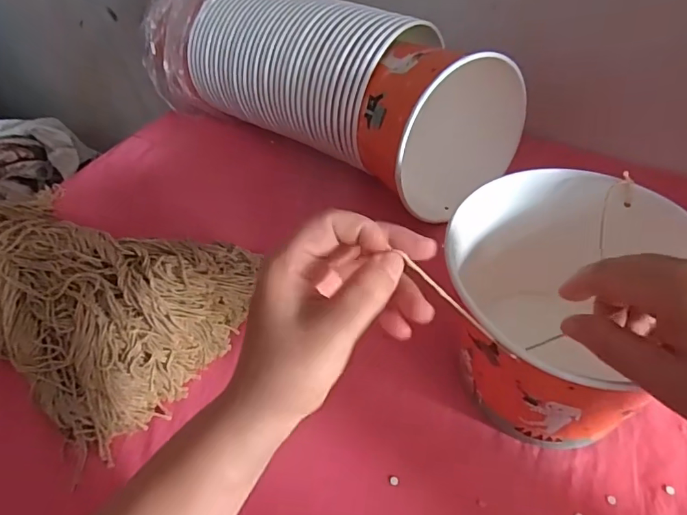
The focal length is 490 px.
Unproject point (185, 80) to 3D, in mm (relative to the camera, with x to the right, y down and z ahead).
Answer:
(-194, -218, 596)

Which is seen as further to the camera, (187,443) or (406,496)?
(406,496)

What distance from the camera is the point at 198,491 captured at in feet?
0.793

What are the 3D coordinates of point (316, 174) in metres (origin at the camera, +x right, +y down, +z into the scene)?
(-0.030, -0.098, 0.566)

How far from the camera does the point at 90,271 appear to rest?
17.03 inches

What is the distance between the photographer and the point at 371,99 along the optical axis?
1.460 feet

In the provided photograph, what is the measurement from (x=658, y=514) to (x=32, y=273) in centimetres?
52.2

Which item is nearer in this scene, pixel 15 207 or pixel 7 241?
pixel 7 241

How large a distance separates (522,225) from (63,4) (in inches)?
39.12

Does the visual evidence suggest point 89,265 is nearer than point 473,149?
Yes

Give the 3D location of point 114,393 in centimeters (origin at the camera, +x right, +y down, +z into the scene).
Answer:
(-17.7, 10.5, 39.0)

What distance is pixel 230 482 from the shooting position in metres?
0.250

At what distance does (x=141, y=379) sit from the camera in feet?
1.310

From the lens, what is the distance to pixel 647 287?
0.207 m

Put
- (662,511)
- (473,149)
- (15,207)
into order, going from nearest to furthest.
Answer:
(662,511)
(473,149)
(15,207)

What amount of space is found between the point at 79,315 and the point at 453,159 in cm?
37.2

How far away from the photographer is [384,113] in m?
0.431

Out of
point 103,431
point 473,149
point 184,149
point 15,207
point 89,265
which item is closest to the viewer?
point 103,431

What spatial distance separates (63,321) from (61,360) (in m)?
0.032

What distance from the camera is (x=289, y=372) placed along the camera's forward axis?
228 mm

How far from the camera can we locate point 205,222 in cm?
53.7

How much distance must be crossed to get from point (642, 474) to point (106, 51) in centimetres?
111.3

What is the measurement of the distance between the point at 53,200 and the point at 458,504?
1.752 ft
